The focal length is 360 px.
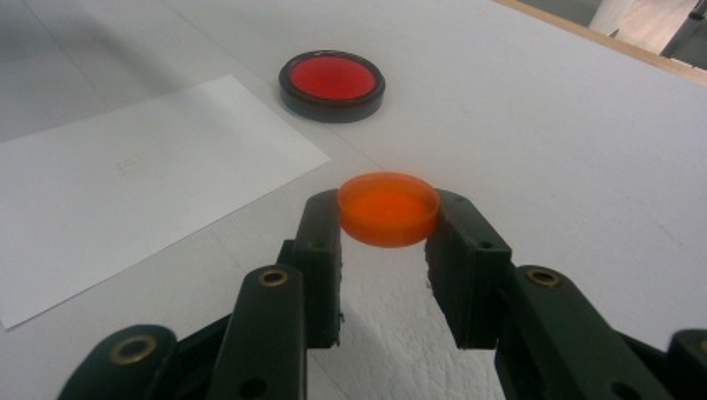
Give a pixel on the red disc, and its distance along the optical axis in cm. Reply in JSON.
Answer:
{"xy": [332, 82], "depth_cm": 23.1}

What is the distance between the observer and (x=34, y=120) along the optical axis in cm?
19.6

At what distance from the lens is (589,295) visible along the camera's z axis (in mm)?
157

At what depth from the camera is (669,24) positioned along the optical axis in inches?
80.78

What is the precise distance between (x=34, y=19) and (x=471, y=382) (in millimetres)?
370

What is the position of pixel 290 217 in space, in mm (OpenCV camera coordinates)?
(-29, 8, 170)

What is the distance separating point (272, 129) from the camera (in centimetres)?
21.3

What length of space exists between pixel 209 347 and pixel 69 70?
0.825ft

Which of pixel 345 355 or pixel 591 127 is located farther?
pixel 591 127

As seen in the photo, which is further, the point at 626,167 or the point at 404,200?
the point at 626,167

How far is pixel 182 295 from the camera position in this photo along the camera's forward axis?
0.458ft

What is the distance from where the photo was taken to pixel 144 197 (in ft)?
0.556

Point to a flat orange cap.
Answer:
(387, 204)

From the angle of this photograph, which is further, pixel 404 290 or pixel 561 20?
pixel 561 20

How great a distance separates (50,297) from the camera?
5.28 inches

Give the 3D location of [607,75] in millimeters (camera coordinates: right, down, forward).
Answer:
(213, -104, 301)

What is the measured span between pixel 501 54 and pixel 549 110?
0.083 meters

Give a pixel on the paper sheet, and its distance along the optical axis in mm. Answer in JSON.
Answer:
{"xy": [132, 182], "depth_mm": 175}

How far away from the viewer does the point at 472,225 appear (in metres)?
0.075

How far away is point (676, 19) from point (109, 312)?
3009 millimetres
